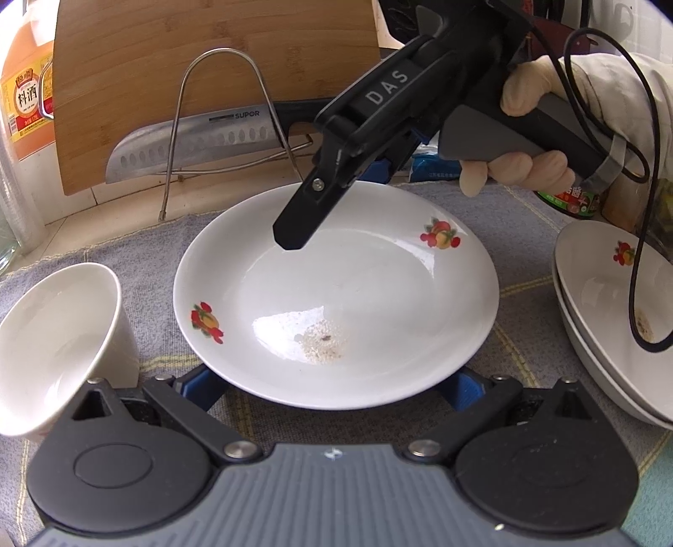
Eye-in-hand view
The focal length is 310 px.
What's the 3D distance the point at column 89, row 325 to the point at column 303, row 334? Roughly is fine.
0.13 m
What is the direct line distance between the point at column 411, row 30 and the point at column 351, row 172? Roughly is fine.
0.13 m
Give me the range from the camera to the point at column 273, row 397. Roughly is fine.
0.10 m
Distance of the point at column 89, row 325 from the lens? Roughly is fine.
0.15 m
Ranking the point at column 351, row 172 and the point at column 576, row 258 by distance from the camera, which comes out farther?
The point at column 576, row 258
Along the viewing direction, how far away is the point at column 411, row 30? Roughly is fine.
0.15 m
